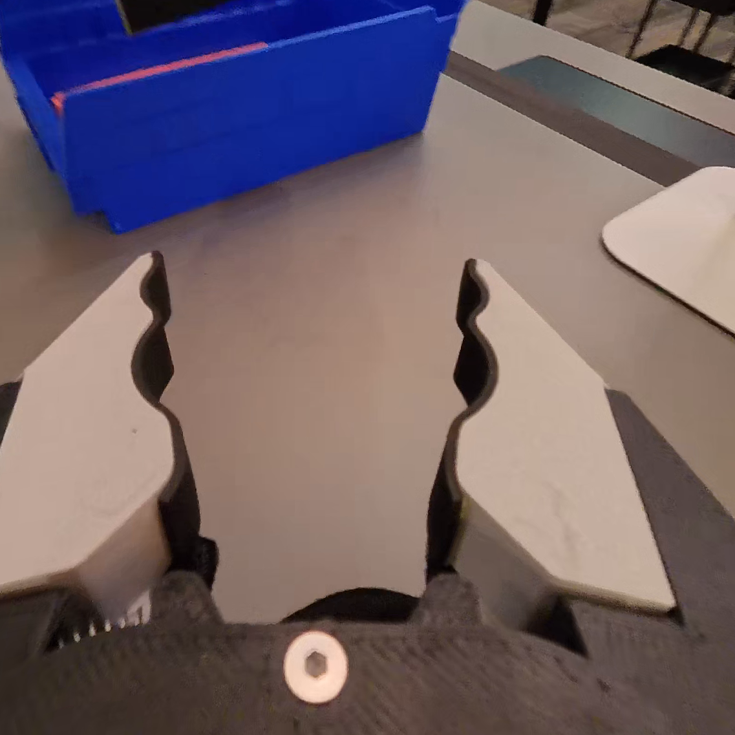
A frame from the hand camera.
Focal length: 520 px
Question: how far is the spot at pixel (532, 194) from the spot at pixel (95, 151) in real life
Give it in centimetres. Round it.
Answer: 30cm

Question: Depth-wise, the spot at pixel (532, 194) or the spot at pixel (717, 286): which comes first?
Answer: the spot at pixel (717, 286)

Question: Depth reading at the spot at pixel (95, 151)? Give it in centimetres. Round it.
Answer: 27cm

